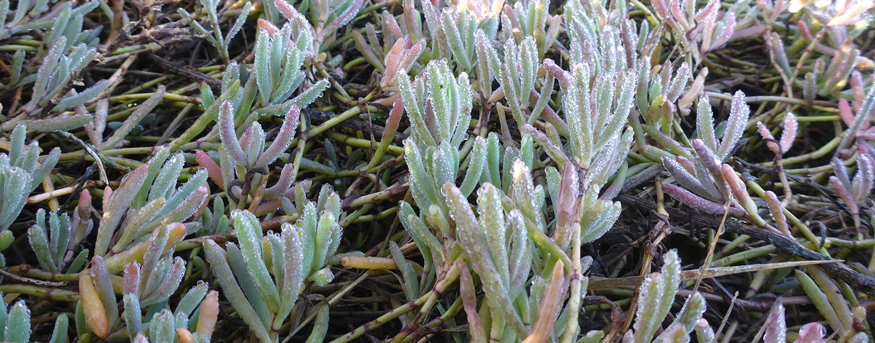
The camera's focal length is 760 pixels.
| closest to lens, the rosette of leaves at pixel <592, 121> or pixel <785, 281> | the rosette of leaves at pixel <592, 121> |
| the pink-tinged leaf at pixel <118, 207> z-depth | 22 centimeters |
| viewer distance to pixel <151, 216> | 22 centimeters |
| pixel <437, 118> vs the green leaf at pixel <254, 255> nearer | the green leaf at pixel <254, 255> |
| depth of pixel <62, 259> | 23 centimeters |
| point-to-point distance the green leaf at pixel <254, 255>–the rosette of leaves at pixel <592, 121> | 11 centimeters |
